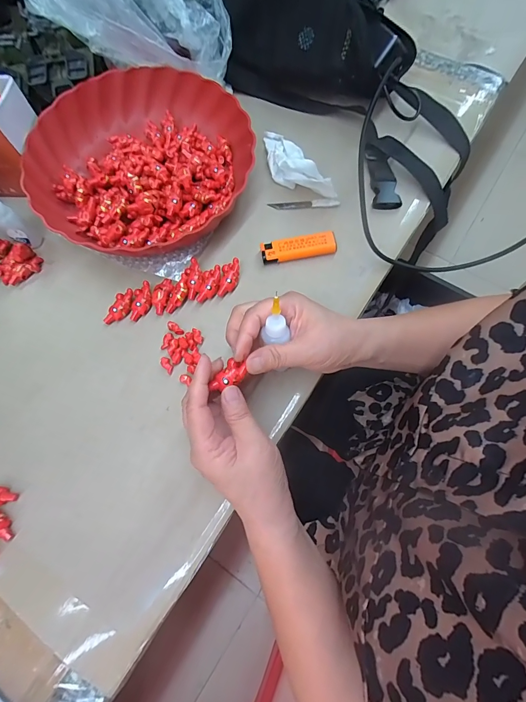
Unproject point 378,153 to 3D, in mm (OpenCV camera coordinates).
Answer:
(139, -239, 410)

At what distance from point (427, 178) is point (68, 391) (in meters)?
0.461

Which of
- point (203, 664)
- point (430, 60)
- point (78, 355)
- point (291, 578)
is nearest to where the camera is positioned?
point (291, 578)

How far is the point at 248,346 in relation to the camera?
10.61 inches

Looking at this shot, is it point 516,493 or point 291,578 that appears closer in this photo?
point 516,493

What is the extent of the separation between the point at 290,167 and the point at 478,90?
29.9cm

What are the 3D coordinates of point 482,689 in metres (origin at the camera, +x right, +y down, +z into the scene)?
(0.093, 0.142, 0.143)

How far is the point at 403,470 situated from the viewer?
0.235m

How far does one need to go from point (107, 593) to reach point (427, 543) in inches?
10.04

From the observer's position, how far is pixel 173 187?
377 millimetres

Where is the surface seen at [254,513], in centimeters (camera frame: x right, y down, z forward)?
(-0.6, 12.2, 25.5)

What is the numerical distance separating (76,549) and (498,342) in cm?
36.6

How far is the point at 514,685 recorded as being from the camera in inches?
5.32

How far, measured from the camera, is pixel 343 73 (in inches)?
15.90

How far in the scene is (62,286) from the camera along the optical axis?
1.237 feet

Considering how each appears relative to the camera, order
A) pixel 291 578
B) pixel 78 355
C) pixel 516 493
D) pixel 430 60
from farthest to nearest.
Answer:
pixel 430 60
pixel 78 355
pixel 291 578
pixel 516 493

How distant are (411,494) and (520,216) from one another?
1862 mm

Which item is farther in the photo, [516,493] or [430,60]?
[430,60]

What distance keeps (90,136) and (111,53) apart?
0.090 meters

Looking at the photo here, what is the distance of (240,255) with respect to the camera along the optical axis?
37.4cm

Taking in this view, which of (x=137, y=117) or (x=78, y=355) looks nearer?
(x=78, y=355)

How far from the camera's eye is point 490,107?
44.6cm

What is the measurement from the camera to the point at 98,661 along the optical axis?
26.8 centimetres
